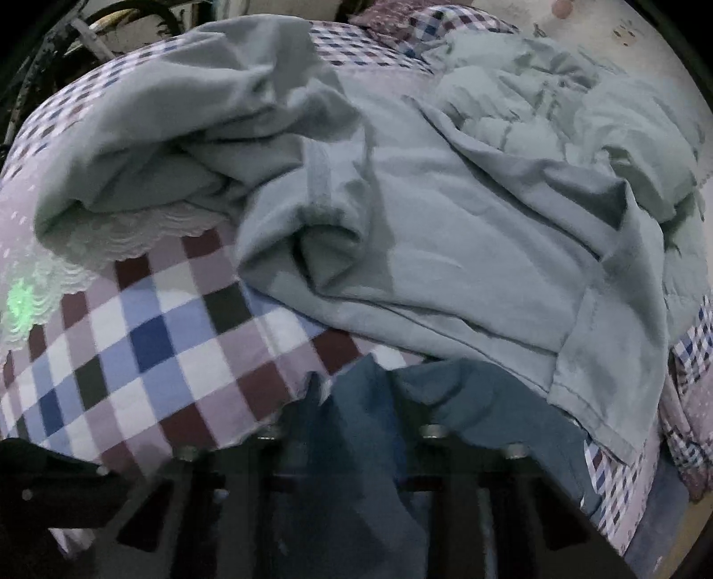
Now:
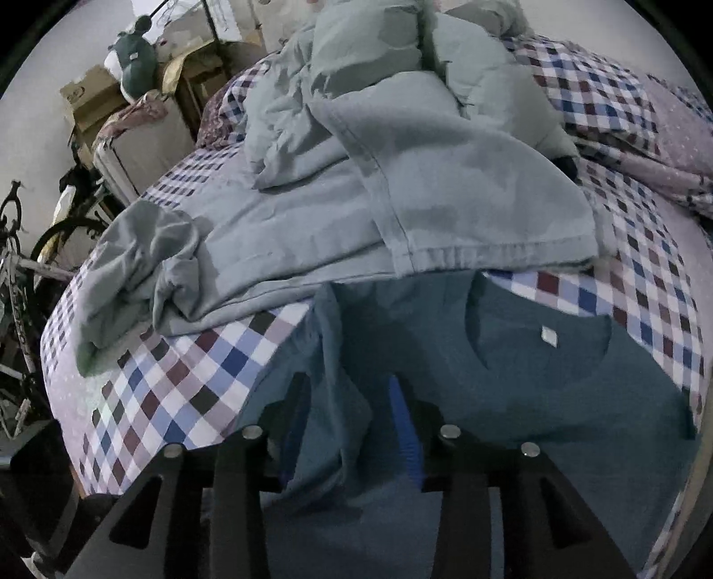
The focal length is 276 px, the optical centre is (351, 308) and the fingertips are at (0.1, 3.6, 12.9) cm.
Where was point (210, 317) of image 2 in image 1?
[359, 314]
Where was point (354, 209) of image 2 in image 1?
[560, 308]
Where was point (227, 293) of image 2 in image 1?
[408, 297]
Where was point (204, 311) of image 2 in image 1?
[351, 293]
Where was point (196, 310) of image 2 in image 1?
[336, 282]
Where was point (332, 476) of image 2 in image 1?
out of view
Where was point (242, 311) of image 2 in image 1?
[415, 343]
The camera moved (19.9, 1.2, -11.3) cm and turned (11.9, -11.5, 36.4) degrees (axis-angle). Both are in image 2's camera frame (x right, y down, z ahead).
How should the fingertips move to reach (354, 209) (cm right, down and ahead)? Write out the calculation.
Same point in image 1: (560, 308)
Lens distortion: too large to triangulate
Depth by eye: about 28.3 cm
Right of the camera: about 0.3 cm
Down from the camera: about -10.6 cm
Offset = (right, down, depth) - fingertips = (0.3, -10.6, 28.3) - (0.1, 3.6, 12.9) = (0.2, -14.2, 15.4) cm
Between the fingers? no
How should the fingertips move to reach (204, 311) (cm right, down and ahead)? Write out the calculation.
Same point in image 1: (351, 293)
Lens distortion: too large to triangulate
Depth by eye: about 27.2 cm
Right of the camera: about -16.2 cm
Down from the camera: about 0.3 cm
Offset = (right, down, depth) - fingertips = (-16.2, 0.3, 27.2) - (0.1, 3.6, 12.9) = (-16.3, -3.3, 14.3) cm
Between the fingers? no
